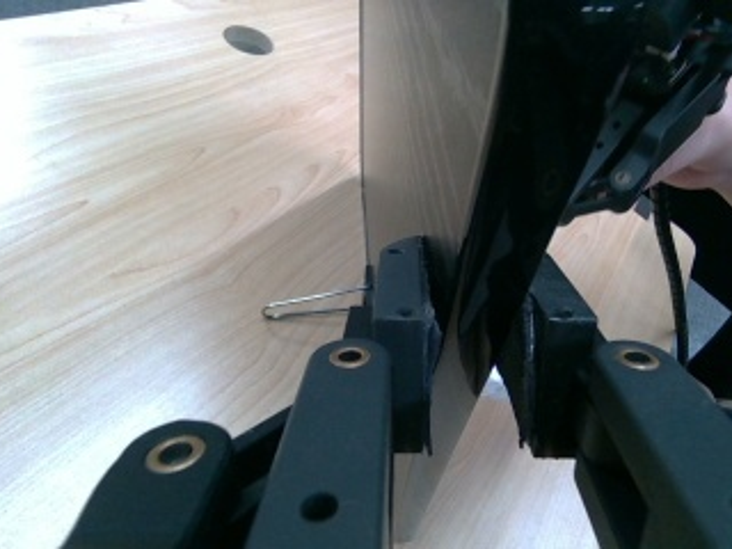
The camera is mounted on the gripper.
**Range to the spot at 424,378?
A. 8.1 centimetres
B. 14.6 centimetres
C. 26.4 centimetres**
A

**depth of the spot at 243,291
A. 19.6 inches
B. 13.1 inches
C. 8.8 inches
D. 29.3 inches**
B

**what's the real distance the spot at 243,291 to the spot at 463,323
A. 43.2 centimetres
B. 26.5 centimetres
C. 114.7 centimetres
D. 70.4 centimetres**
B

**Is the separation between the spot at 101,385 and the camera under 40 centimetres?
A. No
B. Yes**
B

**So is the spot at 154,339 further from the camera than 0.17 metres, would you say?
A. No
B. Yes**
B

